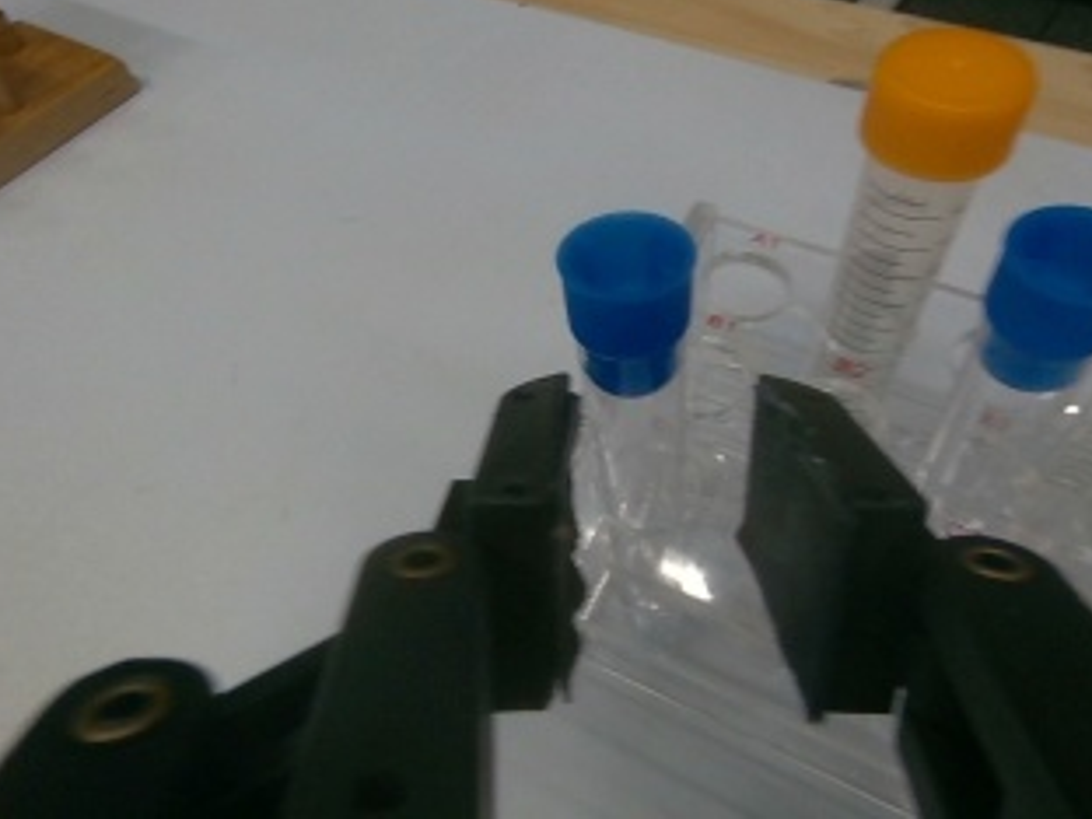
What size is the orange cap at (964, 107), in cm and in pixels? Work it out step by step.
True size ≈ 1.9 cm
Opposite edges: (871, 83), (1020, 123)
Apparent size = √((1020 − 871)² + (123 − 83)²) = 154 px
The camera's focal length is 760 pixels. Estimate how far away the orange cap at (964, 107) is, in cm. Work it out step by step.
Distance = focal length × true size / apparent size = 760 × 1.9 / 154 = 9.4 cm
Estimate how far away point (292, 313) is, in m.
0.243
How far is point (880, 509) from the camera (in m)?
0.072
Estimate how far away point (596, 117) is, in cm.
29.3
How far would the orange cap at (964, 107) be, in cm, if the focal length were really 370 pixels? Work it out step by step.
Distance = focal length × true size / apparent size = 370 × 1.9 / 154 = 4.6 cm
